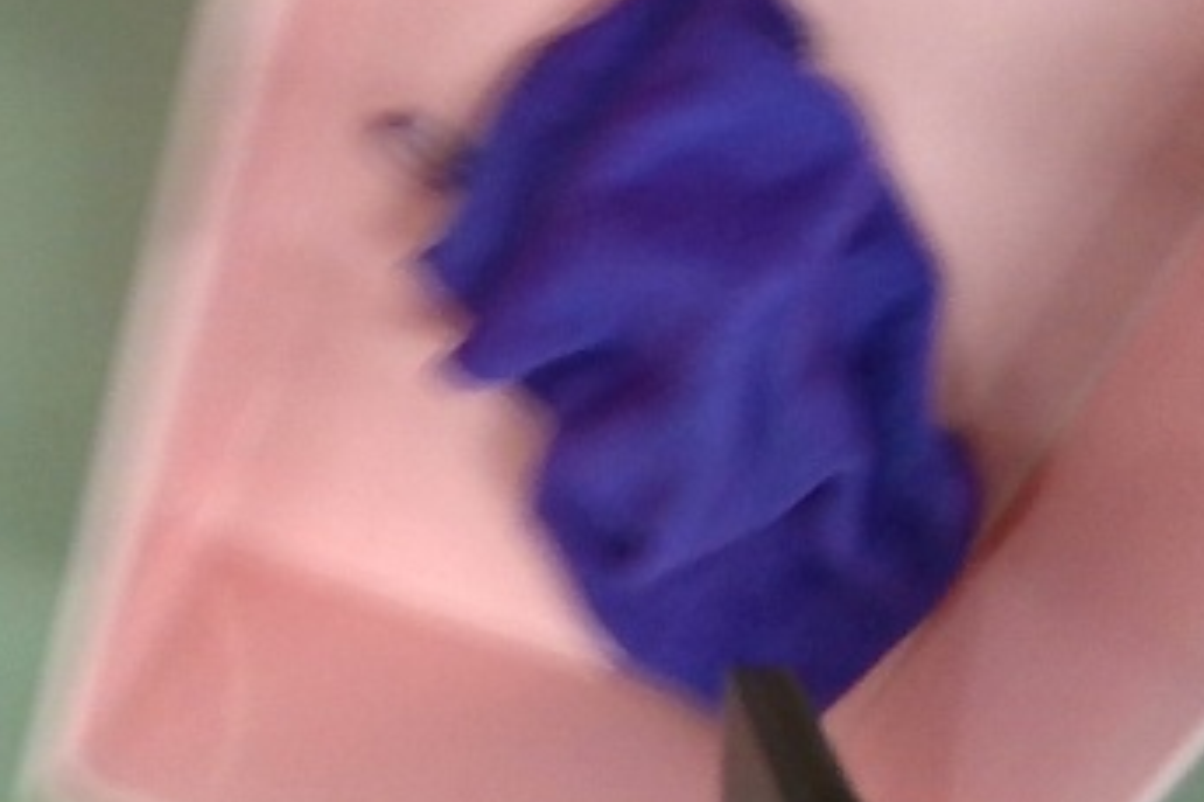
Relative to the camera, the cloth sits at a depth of 326 mm.
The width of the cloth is 109 mm.
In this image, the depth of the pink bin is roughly 321 mm.
